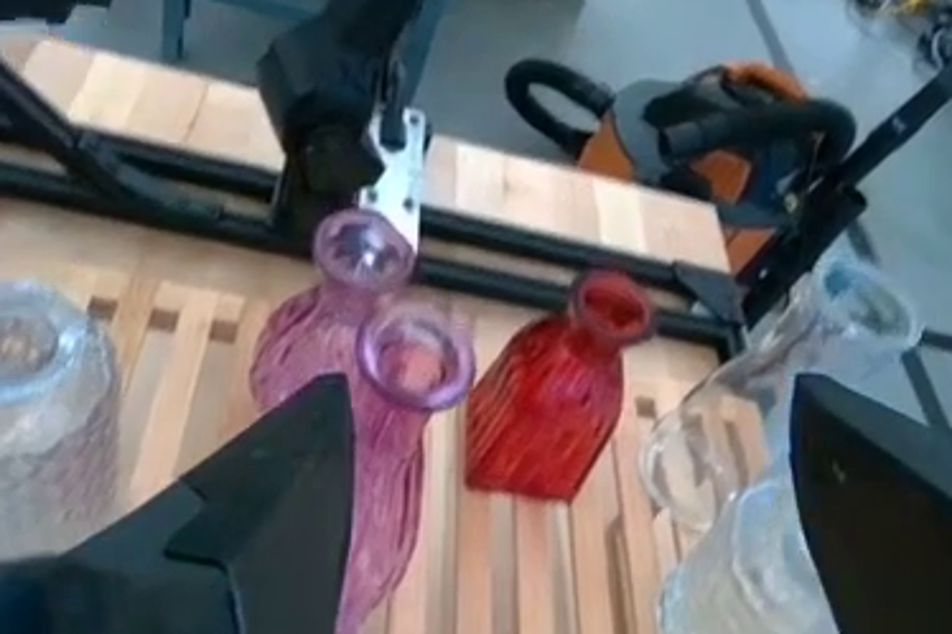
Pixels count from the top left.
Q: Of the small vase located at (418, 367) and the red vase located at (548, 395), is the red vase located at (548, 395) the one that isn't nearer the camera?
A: Yes.
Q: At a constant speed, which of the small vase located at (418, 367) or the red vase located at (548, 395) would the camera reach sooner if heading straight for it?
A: The small vase.
